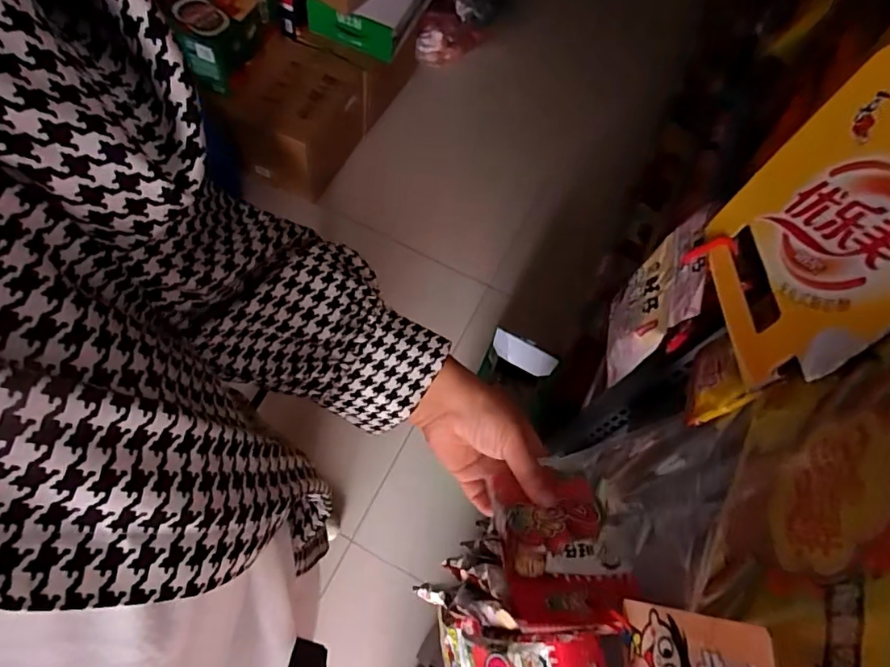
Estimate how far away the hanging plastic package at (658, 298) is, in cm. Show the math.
Edges: (710, 208), (606, 388)
Physical size ≈ 18.1 cm
Size in pixels = √((710 - 606)² + (388 - 208)²) = 208 px
Focal length ≈ 550 px
Distance = focal length × physical size / size in pixels = 550 × 18.1 / 208 = 47.9 cm
